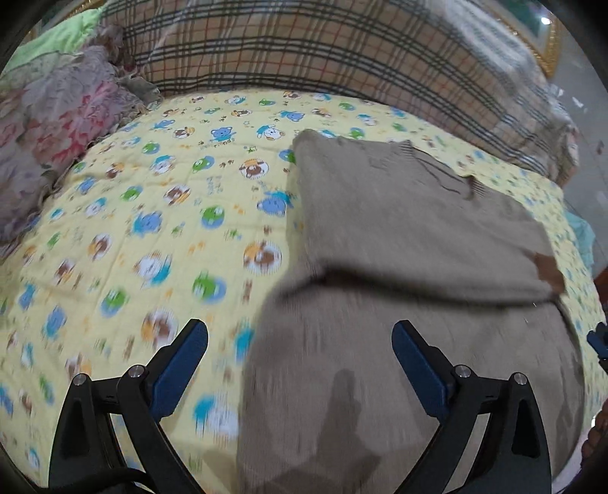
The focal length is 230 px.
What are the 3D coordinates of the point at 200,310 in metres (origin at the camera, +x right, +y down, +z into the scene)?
(-0.073, 0.041, 0.160)

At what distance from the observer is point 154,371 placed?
0.065 meters

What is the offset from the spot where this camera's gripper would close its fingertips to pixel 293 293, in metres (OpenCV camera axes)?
(-0.004, -0.008, 0.034)

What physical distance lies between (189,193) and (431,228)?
26.0cm

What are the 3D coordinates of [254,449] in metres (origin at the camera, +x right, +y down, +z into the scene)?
(-0.026, 0.115, 0.102)

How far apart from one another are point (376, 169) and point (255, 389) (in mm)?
256

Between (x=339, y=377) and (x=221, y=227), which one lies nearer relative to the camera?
(x=339, y=377)

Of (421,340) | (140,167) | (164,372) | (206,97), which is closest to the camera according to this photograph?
(164,372)

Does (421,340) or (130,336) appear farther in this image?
(130,336)

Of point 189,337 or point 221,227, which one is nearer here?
point 189,337

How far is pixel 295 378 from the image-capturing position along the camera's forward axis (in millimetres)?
133

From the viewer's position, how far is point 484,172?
1.148 feet

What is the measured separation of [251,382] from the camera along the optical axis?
13.0cm

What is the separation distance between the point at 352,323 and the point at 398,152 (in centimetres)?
24.8

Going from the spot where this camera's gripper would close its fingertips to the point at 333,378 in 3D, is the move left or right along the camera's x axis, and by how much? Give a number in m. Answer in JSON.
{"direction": "right", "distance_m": 0.023}

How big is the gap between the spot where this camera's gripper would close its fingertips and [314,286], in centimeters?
4.3

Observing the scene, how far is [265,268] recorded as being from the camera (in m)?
0.189

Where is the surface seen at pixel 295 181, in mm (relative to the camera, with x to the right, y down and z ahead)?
(-3, -80, 246)

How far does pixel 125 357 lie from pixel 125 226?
0.131 meters

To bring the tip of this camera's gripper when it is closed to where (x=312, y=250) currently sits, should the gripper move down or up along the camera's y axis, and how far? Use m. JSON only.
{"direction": "up", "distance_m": 0.039}

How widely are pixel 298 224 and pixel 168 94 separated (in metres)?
0.405

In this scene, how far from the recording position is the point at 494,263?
0.765 feet

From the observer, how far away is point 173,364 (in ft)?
0.238

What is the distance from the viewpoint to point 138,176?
0.228 m

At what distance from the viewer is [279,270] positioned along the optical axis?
0.189 metres

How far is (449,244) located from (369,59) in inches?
13.60

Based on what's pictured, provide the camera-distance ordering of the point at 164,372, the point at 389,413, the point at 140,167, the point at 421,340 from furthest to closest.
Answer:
the point at 140,167, the point at 389,413, the point at 421,340, the point at 164,372
